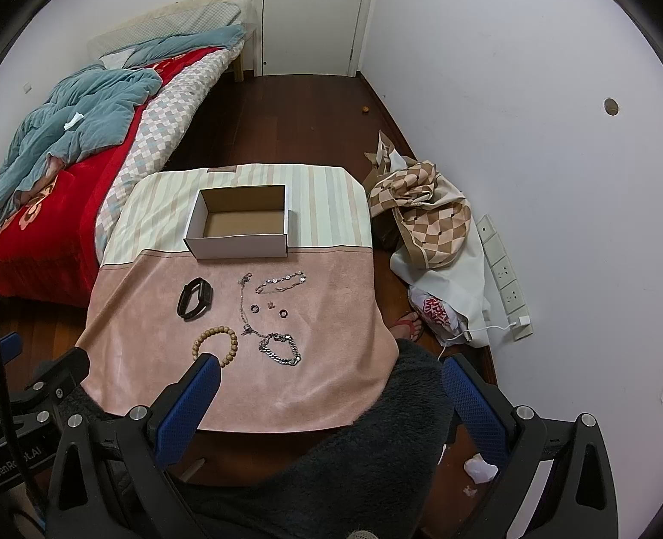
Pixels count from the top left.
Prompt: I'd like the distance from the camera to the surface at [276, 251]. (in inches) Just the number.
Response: 18.4

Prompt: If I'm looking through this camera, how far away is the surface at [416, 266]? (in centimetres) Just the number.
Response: 83.7

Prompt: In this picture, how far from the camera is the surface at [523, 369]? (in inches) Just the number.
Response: 25.4

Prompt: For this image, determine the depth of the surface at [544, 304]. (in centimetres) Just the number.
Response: 58.0

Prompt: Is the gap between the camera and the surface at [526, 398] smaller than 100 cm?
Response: yes

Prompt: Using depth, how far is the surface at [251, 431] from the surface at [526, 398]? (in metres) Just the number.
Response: 0.825

